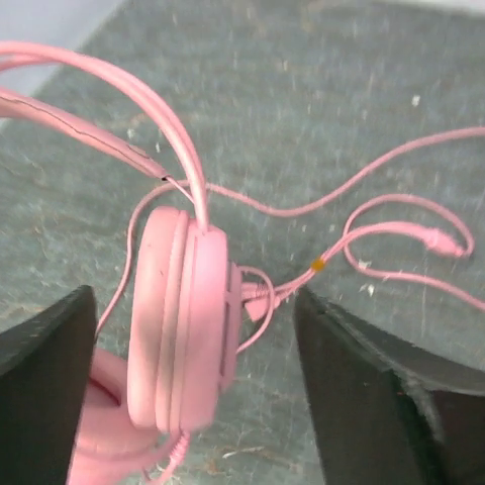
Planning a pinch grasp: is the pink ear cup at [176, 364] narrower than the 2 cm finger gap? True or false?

false

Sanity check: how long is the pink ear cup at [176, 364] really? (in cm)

9.2 cm

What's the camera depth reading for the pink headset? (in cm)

17.8 cm

